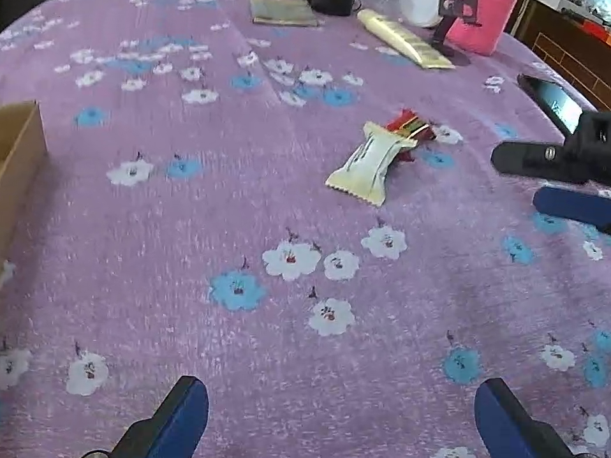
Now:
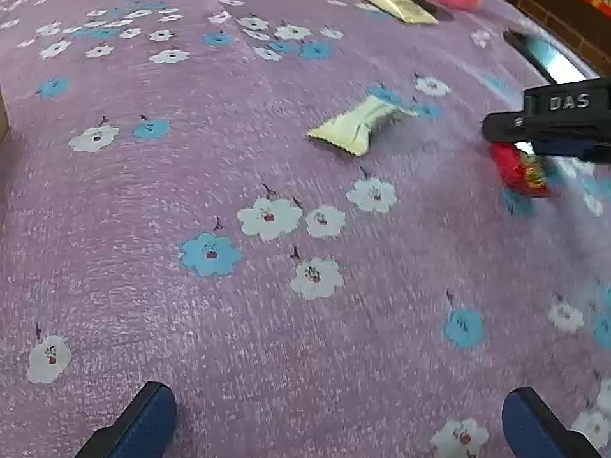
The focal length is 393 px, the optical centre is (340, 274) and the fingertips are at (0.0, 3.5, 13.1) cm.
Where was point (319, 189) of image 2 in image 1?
[336, 235]
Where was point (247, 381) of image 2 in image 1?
[266, 404]
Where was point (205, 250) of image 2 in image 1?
[233, 286]
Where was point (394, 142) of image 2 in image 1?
[407, 191]
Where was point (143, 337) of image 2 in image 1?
[174, 360]
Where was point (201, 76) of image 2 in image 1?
[230, 118]
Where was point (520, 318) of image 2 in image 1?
[514, 358]
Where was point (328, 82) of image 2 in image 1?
[348, 129]
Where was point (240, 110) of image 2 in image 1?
[266, 154]
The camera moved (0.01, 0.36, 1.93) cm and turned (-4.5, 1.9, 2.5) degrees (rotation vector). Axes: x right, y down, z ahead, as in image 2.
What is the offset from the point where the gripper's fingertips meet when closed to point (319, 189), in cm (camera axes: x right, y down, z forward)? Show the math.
In image 1: (336, 235)
Lens distortion: small
With the camera's turn undone = (336, 235) rotated by (4.5, -1.9, -2.5) degrees = (320, 204)
Parallax in y = 204 − 189 = 15 px
Pixels from centre = 204 − 274 = -70 px
Depth = (focal length × move down − pixels from centre × move ahead) / parallax = (393 × 0.36 − (-70) × 1.93) / 15 = (141.48 − (-135.1)) / 15 = 276.58 / 15 = 18.4 cm
Right of the camera = (x − centre x) × depth / focal length = (319 − 340) × 18.4 / 393 = -1.0 cm
Down from the camera = (y − centre y) × depth / focal length = (189 − 274) × 18.4 / 393 = -4.0 cm
Offset = (right, down, depth) − fingertips = (-1.0, -4.0, 18.4) − (0.0, 3.5, 13.1) = (-1.0, -7.5, 5.3) cm
Would the fingertips close on that exact spot? no
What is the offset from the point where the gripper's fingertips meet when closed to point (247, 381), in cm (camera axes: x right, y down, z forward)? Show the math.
In image 1: (266, 404)
Lens distortion: too large to triangulate
Estimated depth ≈ 12.1 cm
Right of the camera ≈ -3.0 cm
Down from the camera ≈ 3.5 cm
Offset = (right, down, depth) − fingertips = (-3.0, 3.5, 12.1) − (0.0, 3.5, 13.1) = (-3.0, 0.0, -1.0) cm
Would the fingertips close on that exact spot? maybe
